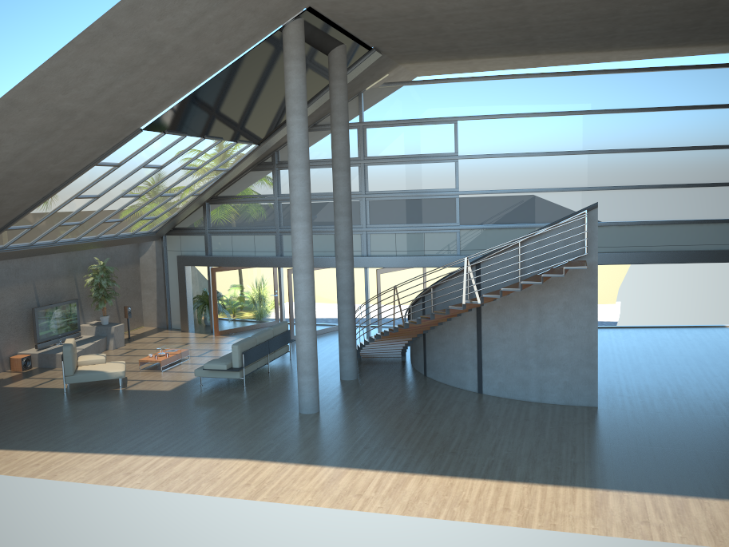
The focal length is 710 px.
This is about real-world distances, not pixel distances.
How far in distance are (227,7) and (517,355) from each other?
25.5ft

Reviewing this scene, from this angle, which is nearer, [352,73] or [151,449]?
[151,449]

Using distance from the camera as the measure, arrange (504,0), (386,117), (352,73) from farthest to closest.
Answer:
(386,117)
(352,73)
(504,0)

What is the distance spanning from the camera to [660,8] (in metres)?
12.9

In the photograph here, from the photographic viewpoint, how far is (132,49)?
33.6 feet

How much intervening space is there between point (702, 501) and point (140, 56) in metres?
9.83

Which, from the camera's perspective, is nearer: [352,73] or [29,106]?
[29,106]

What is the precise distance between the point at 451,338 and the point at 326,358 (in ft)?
13.3

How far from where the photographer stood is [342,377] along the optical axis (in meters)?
15.1

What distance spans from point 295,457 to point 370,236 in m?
8.91

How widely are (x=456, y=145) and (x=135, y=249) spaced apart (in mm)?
10449

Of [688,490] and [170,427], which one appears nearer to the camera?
[688,490]

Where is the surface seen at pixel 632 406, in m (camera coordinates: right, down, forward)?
(4.76, 2.37, 12.56)

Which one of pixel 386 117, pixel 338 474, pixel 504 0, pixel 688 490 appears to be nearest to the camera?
pixel 688 490

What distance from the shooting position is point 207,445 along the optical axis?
11.4m

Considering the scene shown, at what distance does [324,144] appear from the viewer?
18772 mm

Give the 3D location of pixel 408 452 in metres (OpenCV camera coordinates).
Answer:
(0.67, 2.71, 10.75)

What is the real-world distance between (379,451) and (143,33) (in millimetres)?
7023

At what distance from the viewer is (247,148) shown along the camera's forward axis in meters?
17.6

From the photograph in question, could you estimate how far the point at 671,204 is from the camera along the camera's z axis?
17312mm

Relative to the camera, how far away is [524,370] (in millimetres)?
13060

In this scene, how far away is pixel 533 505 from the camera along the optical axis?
8823 millimetres

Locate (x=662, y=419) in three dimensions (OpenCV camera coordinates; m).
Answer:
(4.98, 2.44, 11.83)
